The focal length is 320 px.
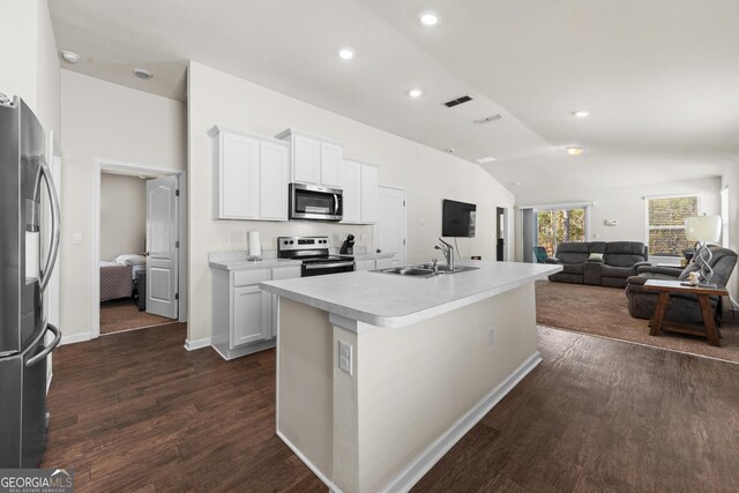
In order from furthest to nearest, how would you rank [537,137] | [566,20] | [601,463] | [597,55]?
[537,137] → [597,55] → [566,20] → [601,463]

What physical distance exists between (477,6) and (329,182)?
231 cm

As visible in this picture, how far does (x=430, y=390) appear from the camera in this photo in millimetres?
1613

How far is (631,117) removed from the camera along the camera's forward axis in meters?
4.16

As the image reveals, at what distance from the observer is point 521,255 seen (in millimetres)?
9773

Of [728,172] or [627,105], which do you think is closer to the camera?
[627,105]

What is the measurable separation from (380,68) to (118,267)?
4847 mm

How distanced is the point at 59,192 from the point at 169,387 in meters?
2.31

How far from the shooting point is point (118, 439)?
1.75 m

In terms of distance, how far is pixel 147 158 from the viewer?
12.0ft

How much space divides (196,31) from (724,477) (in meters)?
4.41

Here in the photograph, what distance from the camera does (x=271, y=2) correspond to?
2.35 metres

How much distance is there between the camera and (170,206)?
4113 mm

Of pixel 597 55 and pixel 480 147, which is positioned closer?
pixel 597 55

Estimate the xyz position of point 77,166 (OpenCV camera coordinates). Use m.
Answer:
(-3.00, -0.82, 3.28)

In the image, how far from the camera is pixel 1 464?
1201 millimetres

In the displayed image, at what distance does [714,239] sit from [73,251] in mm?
6971

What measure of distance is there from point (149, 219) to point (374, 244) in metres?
3.26

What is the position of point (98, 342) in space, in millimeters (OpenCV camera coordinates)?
(-2774, 982, 3266)

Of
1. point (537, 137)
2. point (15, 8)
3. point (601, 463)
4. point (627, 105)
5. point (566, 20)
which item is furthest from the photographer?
point (537, 137)

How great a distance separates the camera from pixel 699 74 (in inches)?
117

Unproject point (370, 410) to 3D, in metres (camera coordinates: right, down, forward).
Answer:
(0.00, 0.67, 1.30)

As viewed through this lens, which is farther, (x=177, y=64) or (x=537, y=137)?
(x=537, y=137)
